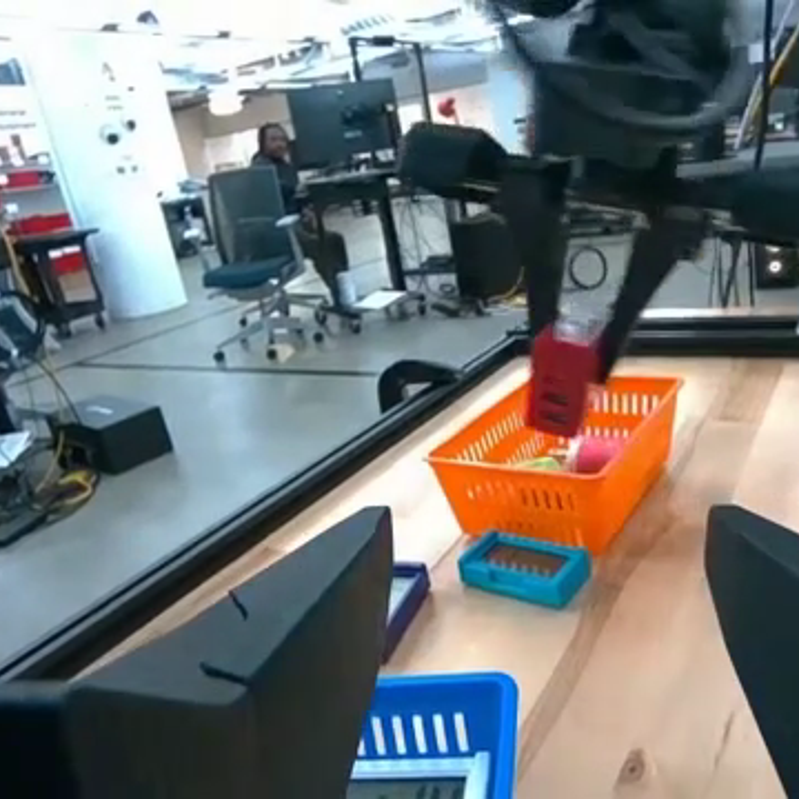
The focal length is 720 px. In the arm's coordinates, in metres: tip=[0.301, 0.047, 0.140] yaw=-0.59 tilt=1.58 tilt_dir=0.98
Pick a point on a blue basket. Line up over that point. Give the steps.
Blue basket: at (449, 711)
Where the gripper would land: below the image
Offset right in the image ≈ -0.040 m
Offset up in the image ≈ 0.094 m
Image right, in the arm's axes = (cos(yaw), sin(yaw)) = (cos(-0.59), sin(-0.59)) = (0.831, -0.556)
Image up, in the arm's axes = (-sin(yaw), cos(yaw)) = (0.556, 0.831)
Move = offset right × image right + offset up × image up = -0.040 × (0.831, -0.556) + 0.094 × (0.556, 0.831) = (0.019, 0.100) m
New position = tip + move = (0.301, 0.047) + (0.019, 0.100) = (0.320, 0.147) m
Distance to move = √(0.019² + 0.100²) = 0.102 m
Already lined up (within 0.02 m)? 0.102 ≥ 0.02, so no
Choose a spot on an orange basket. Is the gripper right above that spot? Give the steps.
Orange basket: at (567, 509)
Where the gripper would land: below the image
Offset right in the image ≈ 0.012 m
Offset up in the image ≈ 0.246 m
Image right, in the arm's axes = (cos(yaw), sin(yaw)) = (cos(-0.59), sin(-0.59)) = (0.831, -0.556)
Image up, in the arm's axes = (-sin(yaw), cos(yaw)) = (0.556, 0.831)
Move = offset right × image right + offset up × image up = 0.012 × (0.831, -0.556) + 0.246 × (0.556, 0.831) = (0.147, 0.198) m
New position = tip + move = (0.301, 0.047) + (0.147, 0.198) = (0.448, 0.245) m
Distance to move = √(0.147² + 0.198²) = 0.247 m
Lined up (within 0.02 m)? 0.247 ≥ 0.02, so no
